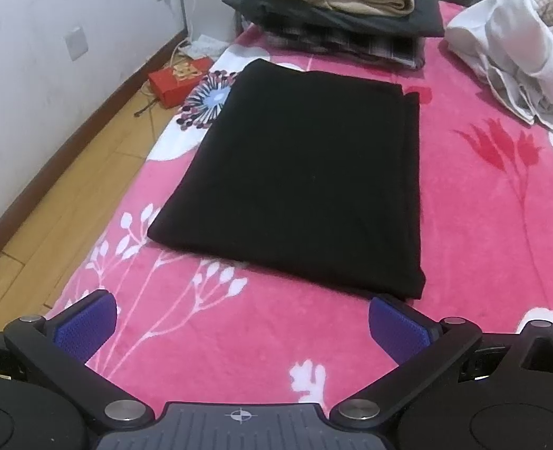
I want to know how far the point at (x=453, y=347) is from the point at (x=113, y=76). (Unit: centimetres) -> about 137.9 cm
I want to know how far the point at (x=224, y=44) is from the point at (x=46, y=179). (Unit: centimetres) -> about 90.8 cm
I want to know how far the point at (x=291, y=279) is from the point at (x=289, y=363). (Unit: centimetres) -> about 6.9 cm
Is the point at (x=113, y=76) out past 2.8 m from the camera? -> no
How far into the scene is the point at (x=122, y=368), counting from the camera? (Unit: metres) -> about 0.258 m
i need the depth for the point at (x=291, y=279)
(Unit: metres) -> about 0.308 m
